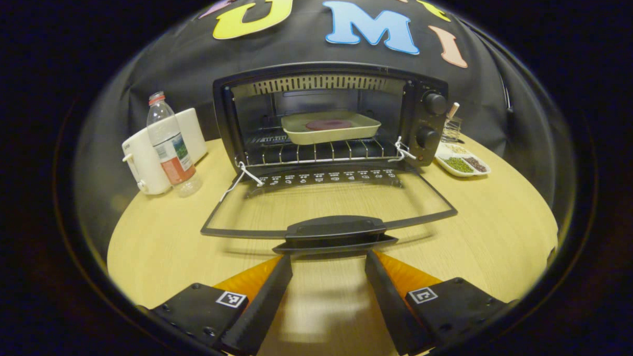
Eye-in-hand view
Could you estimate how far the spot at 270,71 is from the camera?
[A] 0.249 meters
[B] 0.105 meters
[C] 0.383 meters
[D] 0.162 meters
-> [D] 0.162 meters
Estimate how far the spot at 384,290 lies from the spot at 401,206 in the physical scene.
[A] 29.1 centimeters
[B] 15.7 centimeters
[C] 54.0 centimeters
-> [B] 15.7 centimeters
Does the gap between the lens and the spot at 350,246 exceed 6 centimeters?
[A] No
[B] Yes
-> [B] Yes
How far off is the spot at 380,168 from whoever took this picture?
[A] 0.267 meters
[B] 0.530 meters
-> [A] 0.267 meters
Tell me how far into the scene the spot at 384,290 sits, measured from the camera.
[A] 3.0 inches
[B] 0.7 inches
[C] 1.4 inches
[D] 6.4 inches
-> [A] 3.0 inches
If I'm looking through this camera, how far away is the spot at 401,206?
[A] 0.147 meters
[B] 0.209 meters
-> [B] 0.209 meters
